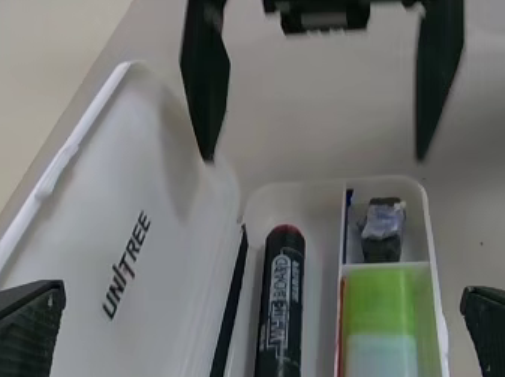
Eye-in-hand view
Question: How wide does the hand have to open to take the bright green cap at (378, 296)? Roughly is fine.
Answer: 3 centimeters

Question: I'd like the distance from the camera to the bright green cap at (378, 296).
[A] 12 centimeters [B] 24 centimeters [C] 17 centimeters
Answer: B

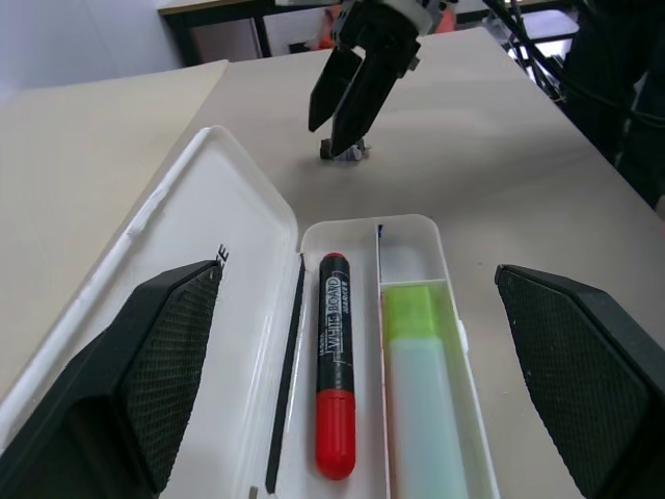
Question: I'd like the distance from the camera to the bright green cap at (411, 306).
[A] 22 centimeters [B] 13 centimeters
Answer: A

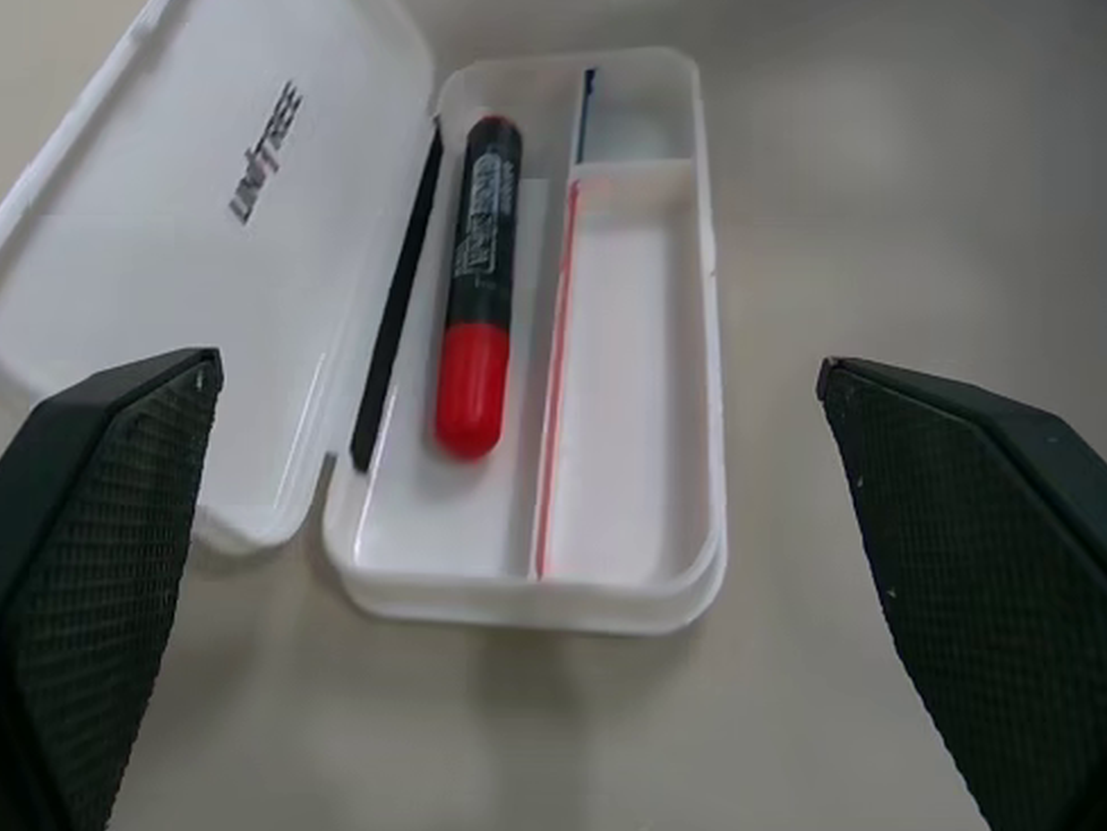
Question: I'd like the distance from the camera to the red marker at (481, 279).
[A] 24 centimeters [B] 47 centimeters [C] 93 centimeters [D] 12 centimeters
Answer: A

